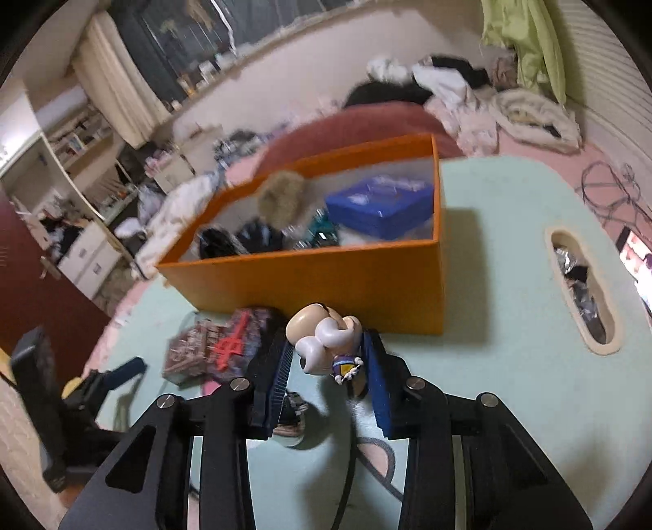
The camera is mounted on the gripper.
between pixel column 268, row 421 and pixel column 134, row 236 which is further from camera pixel column 134, row 236
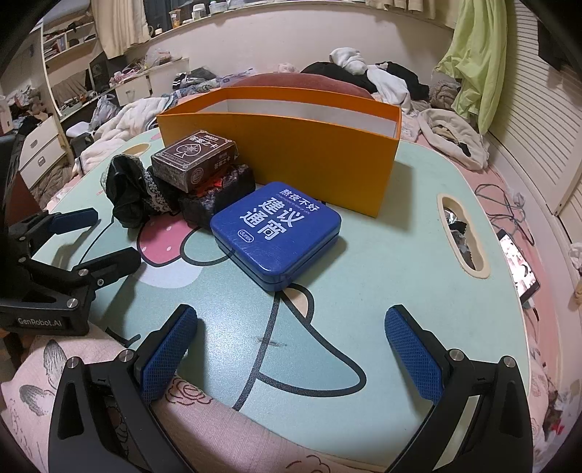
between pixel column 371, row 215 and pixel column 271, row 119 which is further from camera pixel column 371, row 215
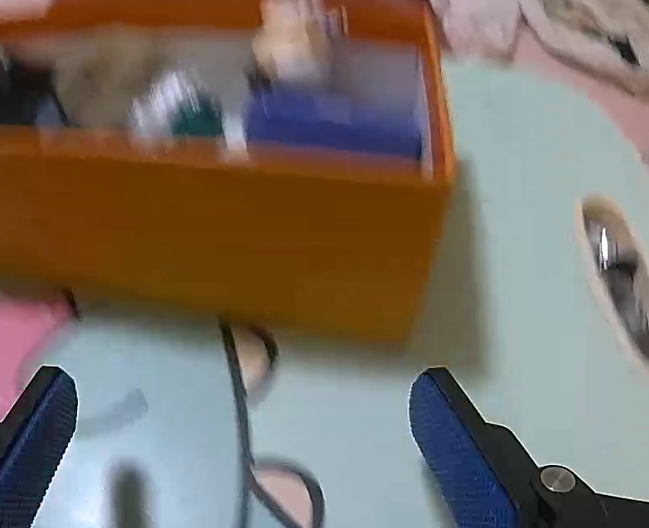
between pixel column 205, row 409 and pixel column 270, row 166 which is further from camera pixel column 205, row 409
